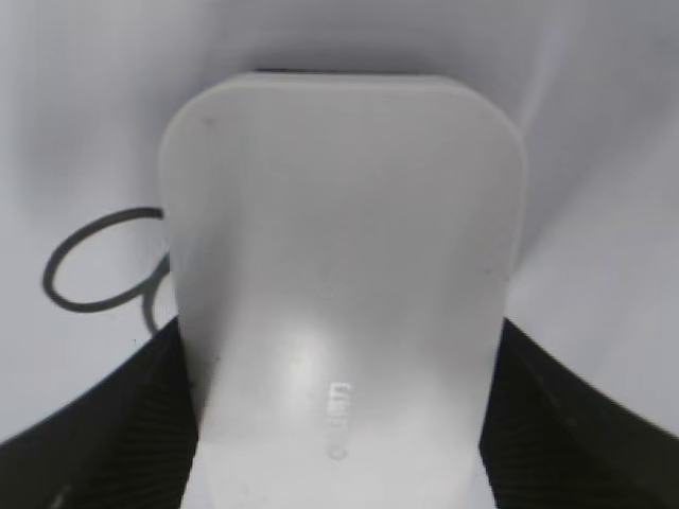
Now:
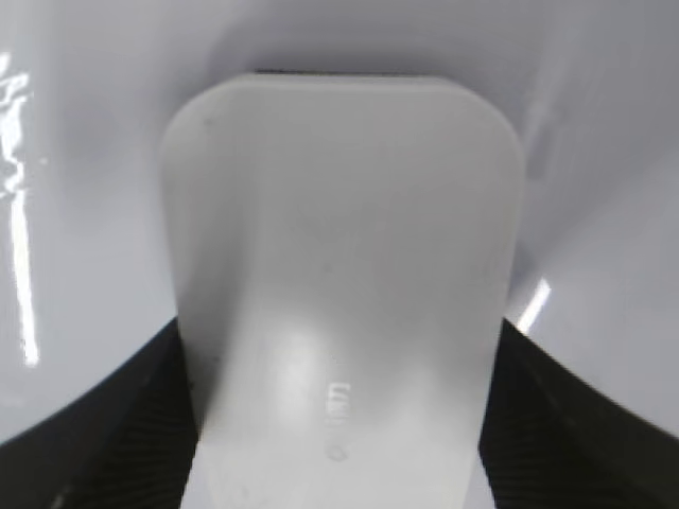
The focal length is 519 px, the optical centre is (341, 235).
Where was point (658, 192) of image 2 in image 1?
out of view
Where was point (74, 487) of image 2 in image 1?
on the gripper
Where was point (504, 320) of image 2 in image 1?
on the gripper
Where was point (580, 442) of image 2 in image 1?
on the gripper
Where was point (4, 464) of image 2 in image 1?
on the gripper
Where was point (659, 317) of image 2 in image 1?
out of view
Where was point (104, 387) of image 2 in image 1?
on the gripper
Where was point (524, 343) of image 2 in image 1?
on the gripper
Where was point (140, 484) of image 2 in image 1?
on the gripper
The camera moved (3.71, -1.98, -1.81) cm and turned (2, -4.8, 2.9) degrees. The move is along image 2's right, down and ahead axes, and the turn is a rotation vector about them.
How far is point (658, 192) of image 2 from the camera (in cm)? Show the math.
Same point in image 1: out of view, so can't triangulate
Depth by eye ≈ 12.9 cm
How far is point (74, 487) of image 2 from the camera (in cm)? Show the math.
Same point in image 1: it moves with the camera, so can't triangulate
Depth by eye ≈ 6.1 cm
